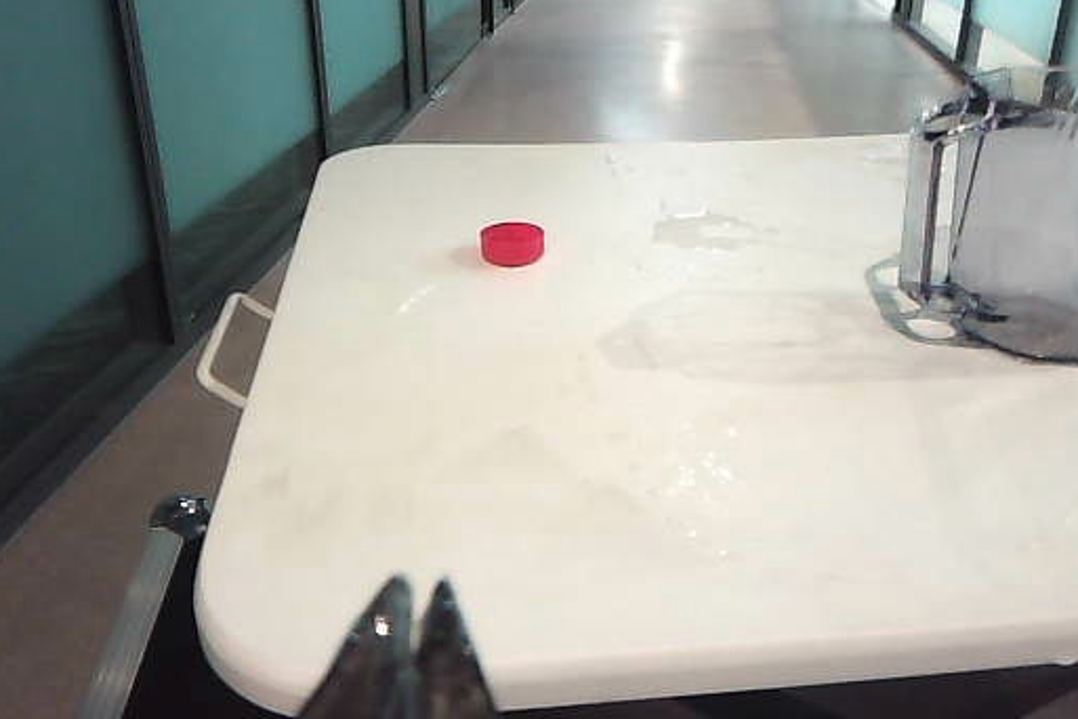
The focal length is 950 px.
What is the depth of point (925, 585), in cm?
27.0
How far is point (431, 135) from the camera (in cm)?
289.9
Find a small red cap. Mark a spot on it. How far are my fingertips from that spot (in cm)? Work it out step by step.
Where the fingertips would meet: at (418, 616), depth: about 9.5 cm
Small red cap: at (515, 242), depth: about 47.6 cm
Ahead = object depth - fingertip depth = 47.6 - 9.5 = 38.1 cm
Right of the fingertips: about 1.1 cm
Down from the fingertips: about -3.3 cm
Straight-line distance = sqrt(ahead^2 + right^2 + down^2) = sqrt(38.1^2 + 1.1^2 + (-3.3)^2) = 38.3 cm
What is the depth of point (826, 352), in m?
0.391
